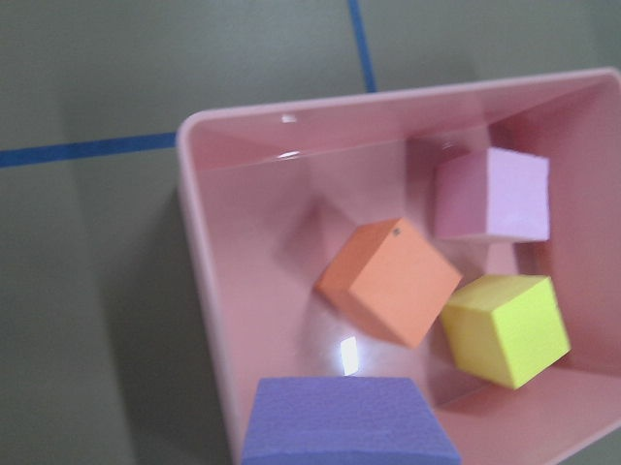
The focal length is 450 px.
Distance from the spot at (465, 23) to the spot at (56, 147), in centimeters?
34.8 cm.
Distance from the spot at (534, 132) to the spot at (153, 254), in centimeters?
33.0 cm.
Distance from the spot at (248, 284) to the spot at (37, 378), in centimeters?
14.0 cm.
Depth estimate for the spot at (153, 254), please. [centimeters]
29.8 cm.
Let me know the depth of the spot at (534, 132). [centimeters]
39.3 cm.
How much distance separates the camera from the spot at (183, 275), in centimeters?
30.4 cm.
